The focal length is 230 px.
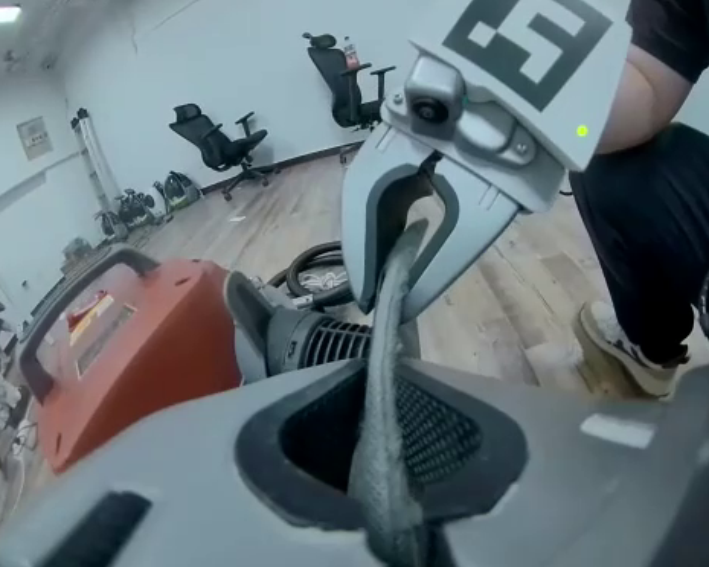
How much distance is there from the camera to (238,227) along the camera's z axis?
134.8 centimetres

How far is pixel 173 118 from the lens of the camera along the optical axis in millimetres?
1819

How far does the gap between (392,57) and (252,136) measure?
155.4 cm

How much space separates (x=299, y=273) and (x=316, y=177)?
47.89 inches

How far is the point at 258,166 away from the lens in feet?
7.503

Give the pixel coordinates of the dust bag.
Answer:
(384, 322)

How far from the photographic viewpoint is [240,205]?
1705 mm

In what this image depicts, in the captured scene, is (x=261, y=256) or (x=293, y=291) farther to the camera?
(x=261, y=256)

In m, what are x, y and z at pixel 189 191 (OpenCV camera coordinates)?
(-2.011, -1.049, 2.314)

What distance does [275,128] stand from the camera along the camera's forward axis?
2.008 meters

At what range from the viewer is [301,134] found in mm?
2061

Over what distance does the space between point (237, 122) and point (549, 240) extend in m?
2.719

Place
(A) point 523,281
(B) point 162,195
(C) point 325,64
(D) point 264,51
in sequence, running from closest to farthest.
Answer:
(A) point 523,281
(C) point 325,64
(D) point 264,51
(B) point 162,195

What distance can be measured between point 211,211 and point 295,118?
124.4cm

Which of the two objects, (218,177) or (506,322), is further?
(218,177)

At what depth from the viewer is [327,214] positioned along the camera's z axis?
116.2 centimetres

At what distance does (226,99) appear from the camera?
5.777ft

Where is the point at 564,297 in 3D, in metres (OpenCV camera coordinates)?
(0.552, 0.058, 0.483)
